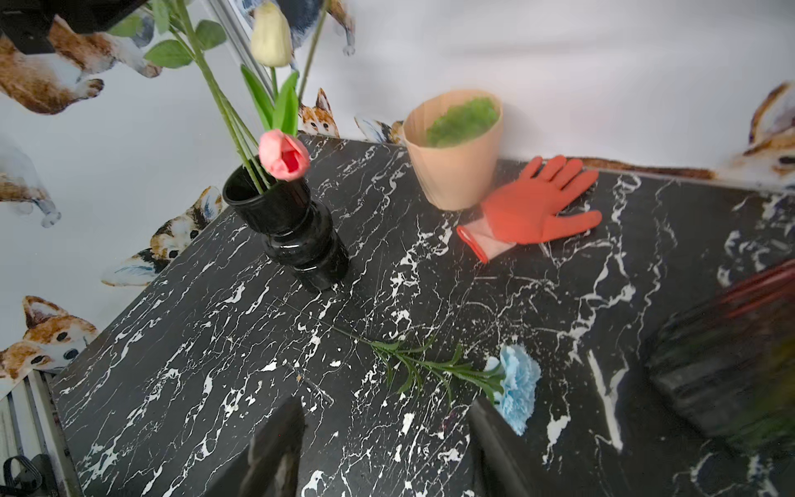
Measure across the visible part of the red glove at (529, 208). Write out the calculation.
Actual size ≈ 10.0 cm
Opposite edges: (519, 177), (540, 242)
Size in the image = √((540 - 519)² + (242 - 177)²) = 68 px
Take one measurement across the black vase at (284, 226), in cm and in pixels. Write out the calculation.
Actual size ≈ 9.0 cm
Opposite edges: (263, 244), (316, 202)
Size in the image = √((316 - 263)² + (244 - 202)²) = 68 px
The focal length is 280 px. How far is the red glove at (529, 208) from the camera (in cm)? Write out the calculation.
Distance = focal length × actual size / size in the image = 280 × 10.0 / 68 = 41.2 cm
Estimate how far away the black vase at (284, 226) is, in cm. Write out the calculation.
Distance = focal length × actual size / size in the image = 280 × 9.0 / 68 = 37.1 cm
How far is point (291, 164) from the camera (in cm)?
19.4
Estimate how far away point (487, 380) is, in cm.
27.5
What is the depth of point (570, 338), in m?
0.30
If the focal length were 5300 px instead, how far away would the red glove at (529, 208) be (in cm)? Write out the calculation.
Distance = focal length × actual size / size in the image = 5300 × 10.0 / 68 = 779.4 cm
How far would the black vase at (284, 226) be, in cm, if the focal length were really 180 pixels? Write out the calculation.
Distance = focal length × actual size / size in the image = 180 × 9.0 / 68 = 23.8 cm
